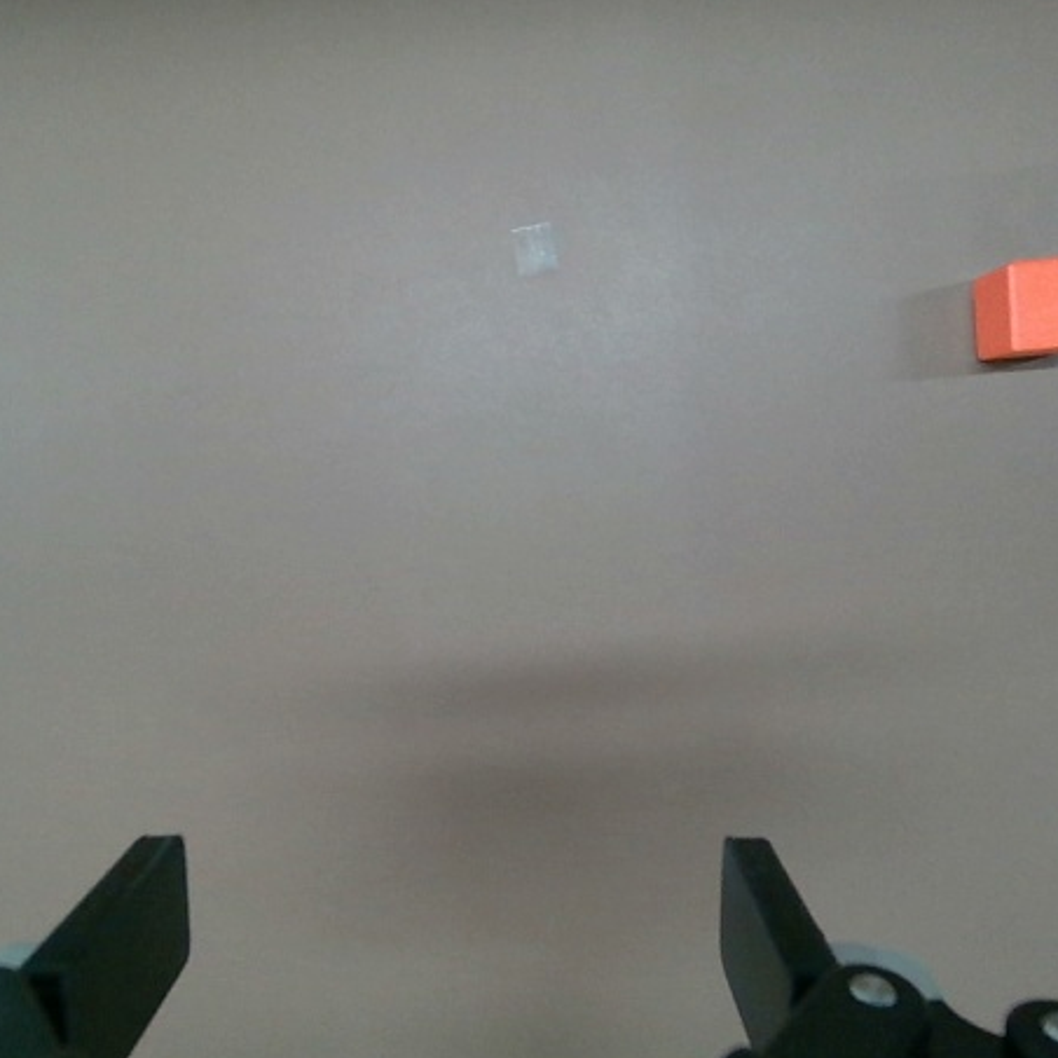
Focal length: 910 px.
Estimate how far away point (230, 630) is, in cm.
59.4
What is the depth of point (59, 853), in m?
0.61
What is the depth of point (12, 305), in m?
0.59
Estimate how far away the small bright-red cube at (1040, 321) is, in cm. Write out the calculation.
Physical span ≈ 5.2 cm
Edge pixels: (1034, 261), (1044, 354)
Span in the image = √((1044 - 1034)² + (354 - 261)²) = 94 px
Distance = focal length · physical span / span in the image = 910 · 5.2 / 94 = 50.3 cm
